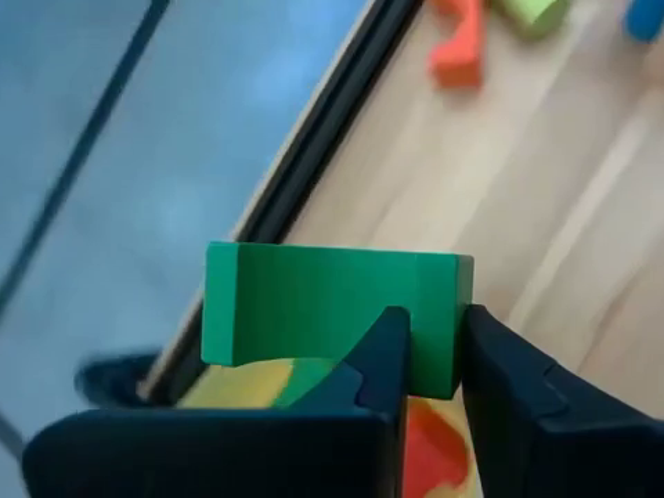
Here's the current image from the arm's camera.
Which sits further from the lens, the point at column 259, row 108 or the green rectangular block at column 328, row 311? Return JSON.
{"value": "point at column 259, row 108"}
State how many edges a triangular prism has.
Nine edges
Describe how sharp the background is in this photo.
Blurry and out of focus
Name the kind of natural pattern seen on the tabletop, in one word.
Woodgrain
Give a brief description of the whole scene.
A dark gripper holds a green block above a light wooden surface with a black edge. A multicoloured object is partly hidden beneath the gripper, and orange, light green and blue pieces sit near the top right. A blue-grey floor with dark lines is visible on the left.
